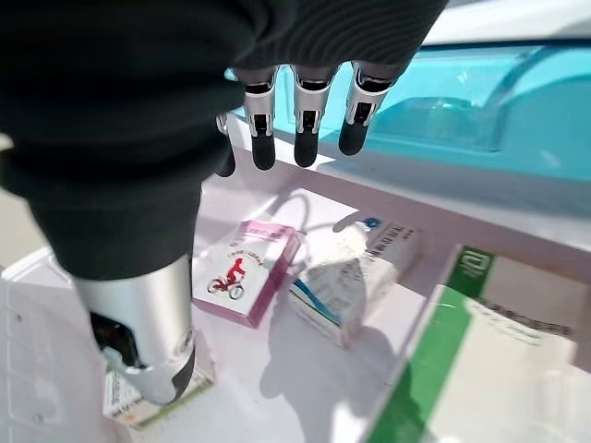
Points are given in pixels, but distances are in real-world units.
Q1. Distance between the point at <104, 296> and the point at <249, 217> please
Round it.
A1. 32 centimetres

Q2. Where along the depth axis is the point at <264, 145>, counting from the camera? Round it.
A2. 15 centimetres

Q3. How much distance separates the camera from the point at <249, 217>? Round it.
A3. 38 centimetres

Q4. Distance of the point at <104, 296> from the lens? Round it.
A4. 6 centimetres

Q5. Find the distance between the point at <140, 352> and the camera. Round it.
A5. 7 centimetres

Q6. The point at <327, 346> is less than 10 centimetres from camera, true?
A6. No

